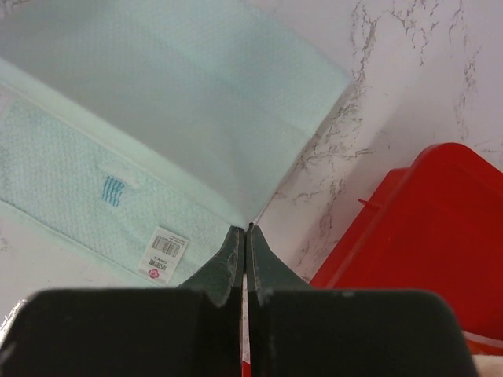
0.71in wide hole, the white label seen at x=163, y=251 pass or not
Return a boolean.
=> false
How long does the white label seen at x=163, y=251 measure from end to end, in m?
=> approx. 0.046m
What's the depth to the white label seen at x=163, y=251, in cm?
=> approx. 27.0cm
